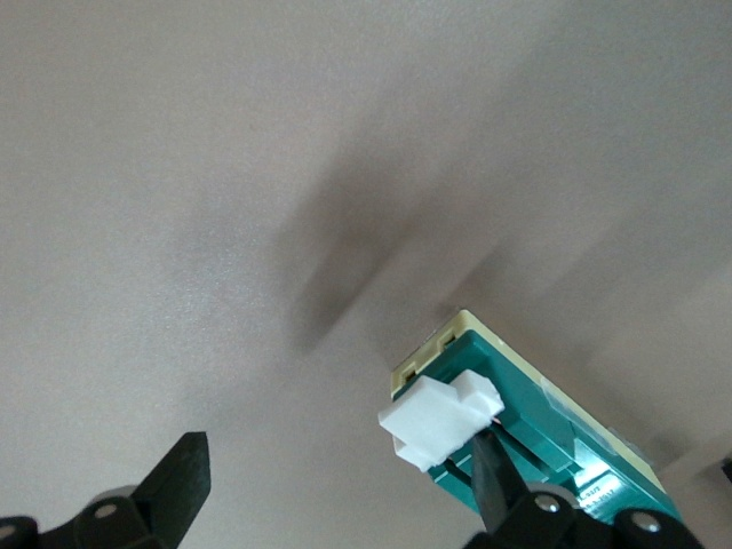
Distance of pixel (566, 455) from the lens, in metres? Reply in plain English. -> The camera sees pixel (566, 455) at a depth of 0.142 metres.
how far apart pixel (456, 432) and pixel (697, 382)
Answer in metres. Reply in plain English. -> The direct distance between pixel (456, 432) and pixel (697, 382) works out to 0.116 metres.
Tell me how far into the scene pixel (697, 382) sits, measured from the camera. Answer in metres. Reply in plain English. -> Along the camera's viewing axis, pixel (697, 382) is 0.181 metres out.
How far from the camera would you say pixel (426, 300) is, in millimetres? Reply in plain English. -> Relative to the camera, pixel (426, 300) sits at a depth of 176 millimetres.
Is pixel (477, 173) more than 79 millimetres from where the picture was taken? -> Yep
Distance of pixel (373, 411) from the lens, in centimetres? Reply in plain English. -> The distance between the lens and pixel (373, 411) is 19.8 centimetres.
